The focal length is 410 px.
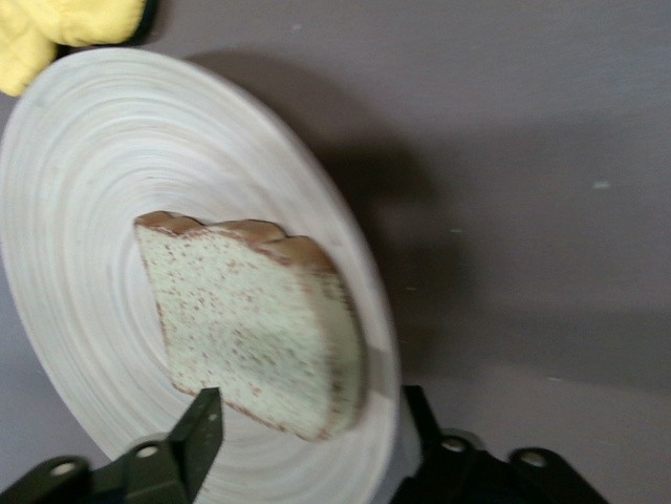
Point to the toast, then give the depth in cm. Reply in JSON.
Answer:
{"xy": [247, 316], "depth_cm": 20.4}

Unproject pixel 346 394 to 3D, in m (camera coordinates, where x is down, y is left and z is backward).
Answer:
(0.064, -0.004, -0.185)

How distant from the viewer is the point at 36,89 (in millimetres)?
217

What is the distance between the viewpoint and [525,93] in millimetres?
156

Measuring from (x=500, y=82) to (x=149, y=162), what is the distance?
183mm

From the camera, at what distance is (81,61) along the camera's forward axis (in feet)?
0.641

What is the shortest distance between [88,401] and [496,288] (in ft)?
1.018

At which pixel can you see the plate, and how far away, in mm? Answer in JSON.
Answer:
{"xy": [84, 159], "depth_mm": 240}

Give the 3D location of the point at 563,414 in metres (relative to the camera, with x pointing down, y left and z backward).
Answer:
(0.074, -0.104, -0.186)

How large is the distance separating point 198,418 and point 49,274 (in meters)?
0.232

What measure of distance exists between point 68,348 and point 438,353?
277 millimetres

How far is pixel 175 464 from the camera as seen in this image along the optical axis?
10.8cm

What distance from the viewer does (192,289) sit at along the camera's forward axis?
8.96 inches

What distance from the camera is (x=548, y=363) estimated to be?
0.597 feet

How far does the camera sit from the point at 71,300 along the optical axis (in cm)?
29.7

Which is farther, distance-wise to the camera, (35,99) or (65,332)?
(65,332)

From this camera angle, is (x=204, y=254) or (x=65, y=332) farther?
(x=65, y=332)

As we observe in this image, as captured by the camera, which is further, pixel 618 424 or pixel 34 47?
pixel 34 47

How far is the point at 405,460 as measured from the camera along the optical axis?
0.780 feet
